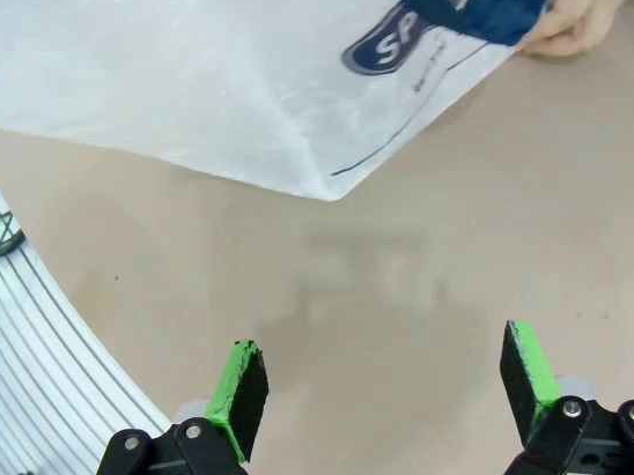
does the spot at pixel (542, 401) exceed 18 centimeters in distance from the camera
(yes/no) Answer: No.
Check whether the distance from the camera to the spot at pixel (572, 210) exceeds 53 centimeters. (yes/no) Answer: No.
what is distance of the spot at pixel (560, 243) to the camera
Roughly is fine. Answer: The spot at pixel (560, 243) lies at roughly 27 centimeters from the camera.
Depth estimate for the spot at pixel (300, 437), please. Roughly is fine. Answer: The camera is separated from the spot at pixel (300, 437) by 27 centimeters.
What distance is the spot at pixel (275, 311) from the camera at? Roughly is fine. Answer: Along the camera's viewing axis, the spot at pixel (275, 311) is 28 centimeters out.
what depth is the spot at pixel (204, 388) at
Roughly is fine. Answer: From where the picture was taken, the spot at pixel (204, 388) is about 28 centimeters away.
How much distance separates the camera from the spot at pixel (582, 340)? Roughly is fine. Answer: Measured from the camera, the spot at pixel (582, 340) is 26 centimeters away.
